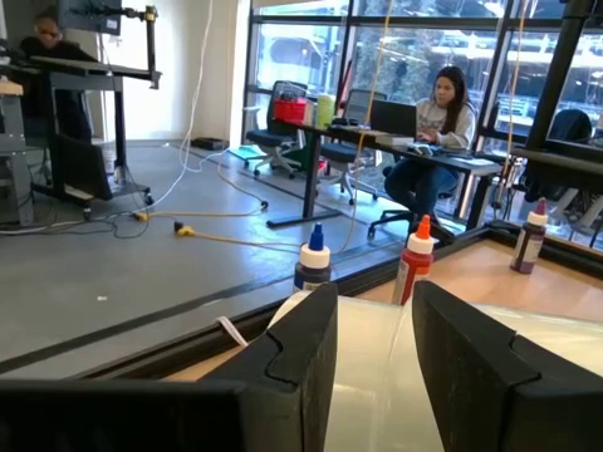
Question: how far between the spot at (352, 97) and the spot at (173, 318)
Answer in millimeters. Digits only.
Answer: 2566

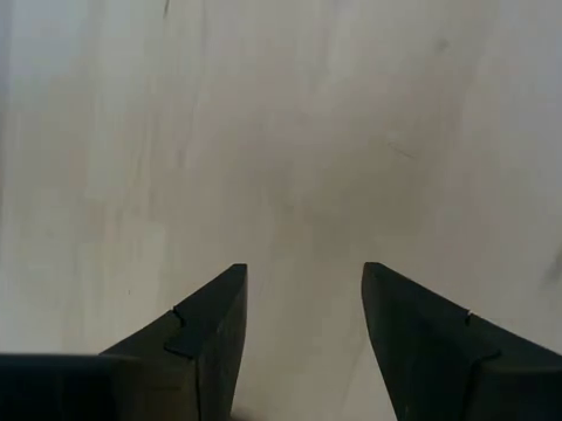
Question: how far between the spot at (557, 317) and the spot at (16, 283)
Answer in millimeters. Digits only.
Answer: 244

